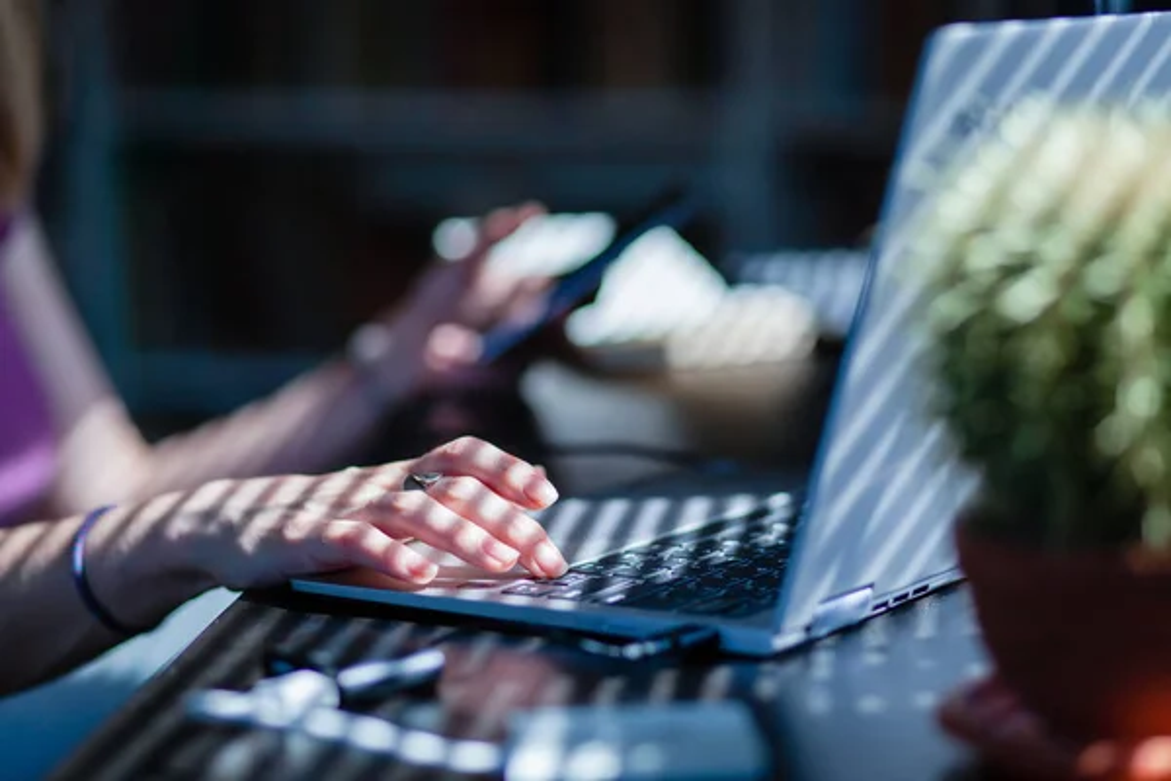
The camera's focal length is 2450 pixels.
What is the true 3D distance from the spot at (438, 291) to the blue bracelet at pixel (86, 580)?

470 millimeters.

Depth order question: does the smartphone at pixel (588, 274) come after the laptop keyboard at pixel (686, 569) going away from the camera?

Yes.

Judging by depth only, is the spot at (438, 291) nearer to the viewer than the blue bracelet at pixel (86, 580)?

No.

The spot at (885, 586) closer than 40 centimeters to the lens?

No.

